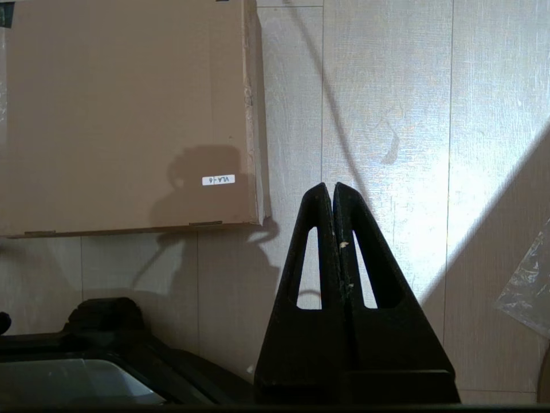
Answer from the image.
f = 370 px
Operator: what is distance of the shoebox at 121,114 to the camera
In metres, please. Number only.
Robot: 0.514
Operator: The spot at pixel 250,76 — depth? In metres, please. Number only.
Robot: 0.519
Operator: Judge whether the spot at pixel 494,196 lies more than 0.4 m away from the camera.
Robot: Yes.
